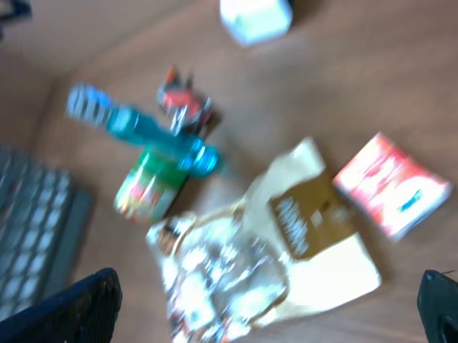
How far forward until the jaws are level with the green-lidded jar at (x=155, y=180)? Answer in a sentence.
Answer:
The along-axis distance from the fingertips to the green-lidded jar at (x=155, y=180) works out to 0.268m.
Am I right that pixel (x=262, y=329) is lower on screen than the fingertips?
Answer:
Yes.
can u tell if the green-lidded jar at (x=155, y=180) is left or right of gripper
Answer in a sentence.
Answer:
With respect to the fingers, the green-lidded jar at (x=155, y=180) is located on the left.
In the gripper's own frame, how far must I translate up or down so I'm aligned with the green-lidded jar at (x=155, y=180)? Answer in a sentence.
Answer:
The up/down move of the end effector in its own frame that lines it up with the green-lidded jar at (x=155, y=180) is 0.098m down.
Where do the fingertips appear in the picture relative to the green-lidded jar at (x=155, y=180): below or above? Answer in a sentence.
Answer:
In the picture, the fingertips are below the green-lidded jar at (x=155, y=180).
